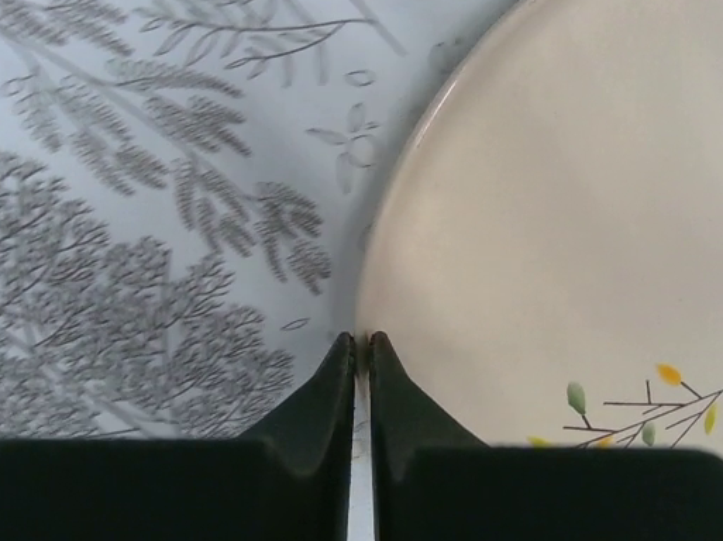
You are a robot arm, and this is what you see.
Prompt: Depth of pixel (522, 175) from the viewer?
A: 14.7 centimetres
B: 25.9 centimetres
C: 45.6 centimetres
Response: A

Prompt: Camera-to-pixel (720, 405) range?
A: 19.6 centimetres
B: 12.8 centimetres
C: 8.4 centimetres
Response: A

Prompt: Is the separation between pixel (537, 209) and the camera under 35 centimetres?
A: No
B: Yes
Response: B

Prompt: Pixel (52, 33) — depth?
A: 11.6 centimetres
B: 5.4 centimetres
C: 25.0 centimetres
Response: A

